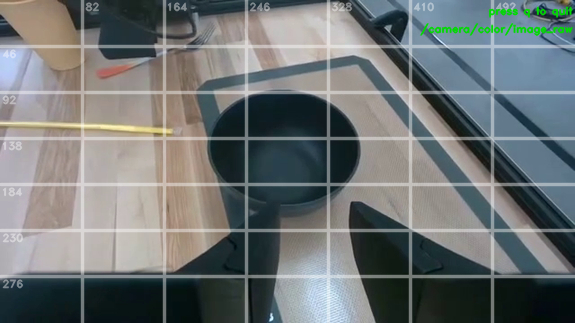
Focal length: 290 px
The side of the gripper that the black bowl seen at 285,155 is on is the left.
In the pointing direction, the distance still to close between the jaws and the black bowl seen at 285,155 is 9.0 inches.
